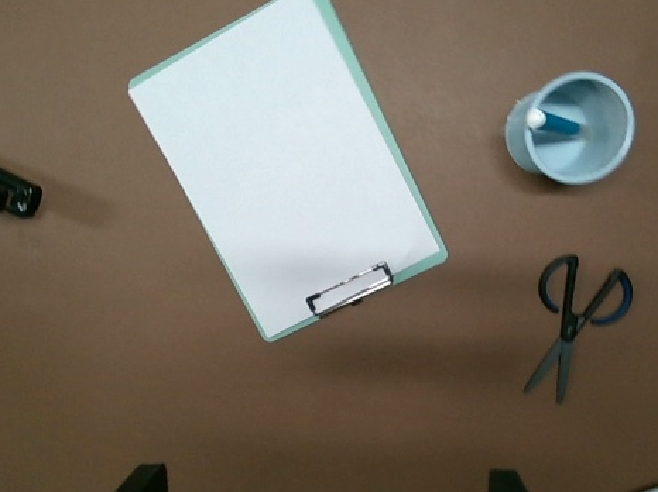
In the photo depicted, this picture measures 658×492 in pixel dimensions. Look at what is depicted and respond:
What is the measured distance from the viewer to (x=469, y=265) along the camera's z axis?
57.0cm

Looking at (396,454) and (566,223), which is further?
(396,454)

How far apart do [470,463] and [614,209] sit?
0.32m

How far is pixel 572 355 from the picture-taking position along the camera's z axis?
1.859ft

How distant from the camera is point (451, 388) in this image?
0.59m

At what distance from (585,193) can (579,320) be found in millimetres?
134

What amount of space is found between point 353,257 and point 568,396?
28.2 centimetres

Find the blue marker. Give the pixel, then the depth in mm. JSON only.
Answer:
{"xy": [555, 121], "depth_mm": 471}

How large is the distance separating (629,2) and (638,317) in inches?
12.43

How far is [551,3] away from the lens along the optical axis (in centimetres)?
52.7

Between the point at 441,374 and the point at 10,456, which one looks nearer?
the point at 441,374

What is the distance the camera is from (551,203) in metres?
0.55

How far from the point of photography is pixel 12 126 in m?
0.61

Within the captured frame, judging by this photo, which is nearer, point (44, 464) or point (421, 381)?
point (421, 381)

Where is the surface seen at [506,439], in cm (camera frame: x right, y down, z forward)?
(20.0, 21.8, 58.9)

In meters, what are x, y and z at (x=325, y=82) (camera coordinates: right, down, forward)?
(-0.002, -0.164, 0.563)

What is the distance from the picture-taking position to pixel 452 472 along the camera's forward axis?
60.2 cm

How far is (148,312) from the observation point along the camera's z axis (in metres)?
0.62
